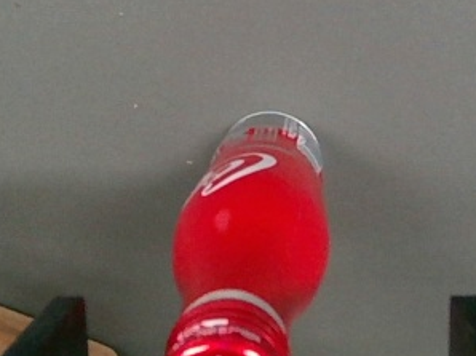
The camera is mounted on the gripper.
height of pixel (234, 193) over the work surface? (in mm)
Its height is 114 mm.
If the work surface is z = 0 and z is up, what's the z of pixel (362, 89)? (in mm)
It's 0 mm up.
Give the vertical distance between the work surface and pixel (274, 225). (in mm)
It's 126 mm up.
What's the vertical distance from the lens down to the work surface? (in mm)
The camera is at 302 mm.
